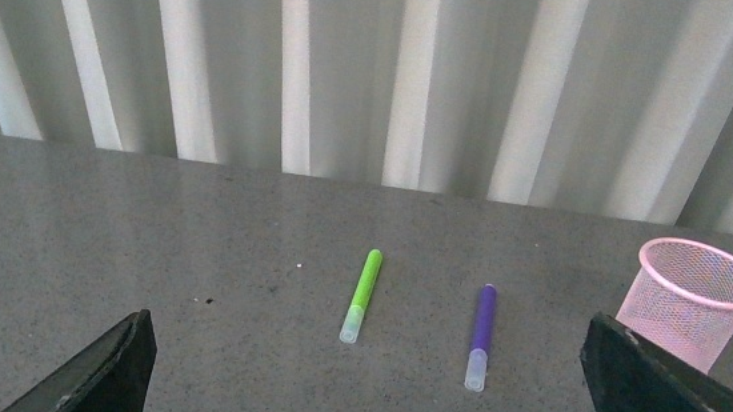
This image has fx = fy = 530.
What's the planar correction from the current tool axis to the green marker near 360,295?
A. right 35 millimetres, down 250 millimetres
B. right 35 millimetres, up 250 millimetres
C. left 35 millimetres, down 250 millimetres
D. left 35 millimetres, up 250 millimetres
A
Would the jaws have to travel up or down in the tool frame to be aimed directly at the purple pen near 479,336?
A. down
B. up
A
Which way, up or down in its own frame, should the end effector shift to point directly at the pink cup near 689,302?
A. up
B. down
B
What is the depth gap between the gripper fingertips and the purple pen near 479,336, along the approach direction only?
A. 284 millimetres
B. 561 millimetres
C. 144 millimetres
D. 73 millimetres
A
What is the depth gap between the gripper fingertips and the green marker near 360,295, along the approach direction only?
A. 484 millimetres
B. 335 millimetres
B
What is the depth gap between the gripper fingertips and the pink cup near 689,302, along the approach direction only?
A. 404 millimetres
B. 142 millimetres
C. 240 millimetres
C
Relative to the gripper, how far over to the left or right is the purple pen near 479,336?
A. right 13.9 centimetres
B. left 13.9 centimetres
A
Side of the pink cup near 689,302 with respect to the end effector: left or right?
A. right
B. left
A
